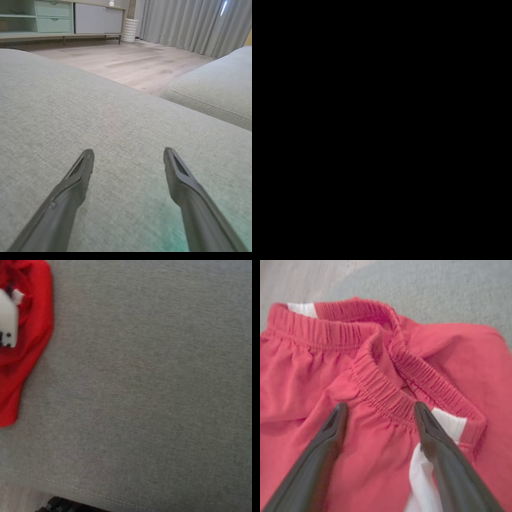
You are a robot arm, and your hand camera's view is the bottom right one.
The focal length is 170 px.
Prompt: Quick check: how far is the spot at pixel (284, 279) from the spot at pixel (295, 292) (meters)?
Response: 0.24 meters or so.

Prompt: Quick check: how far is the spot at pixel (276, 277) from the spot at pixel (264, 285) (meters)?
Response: 0.12 meters or so.

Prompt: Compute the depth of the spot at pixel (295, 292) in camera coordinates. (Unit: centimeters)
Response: 102 centimeters, roughly.

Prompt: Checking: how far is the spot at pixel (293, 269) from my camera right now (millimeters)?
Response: Around 1129 millimeters.

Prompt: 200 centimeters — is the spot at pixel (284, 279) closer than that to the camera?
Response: yep

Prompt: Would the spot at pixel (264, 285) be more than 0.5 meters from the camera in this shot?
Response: yep

